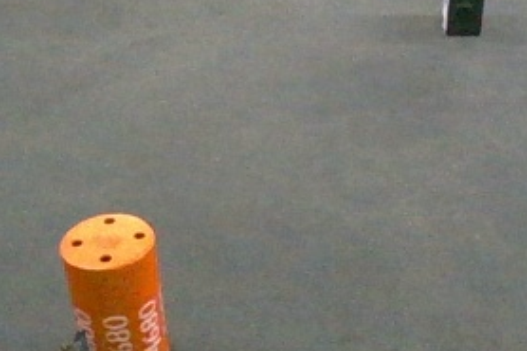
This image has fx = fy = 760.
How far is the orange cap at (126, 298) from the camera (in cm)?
35.8
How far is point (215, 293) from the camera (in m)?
0.460
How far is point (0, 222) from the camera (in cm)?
52.4
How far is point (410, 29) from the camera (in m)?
0.901
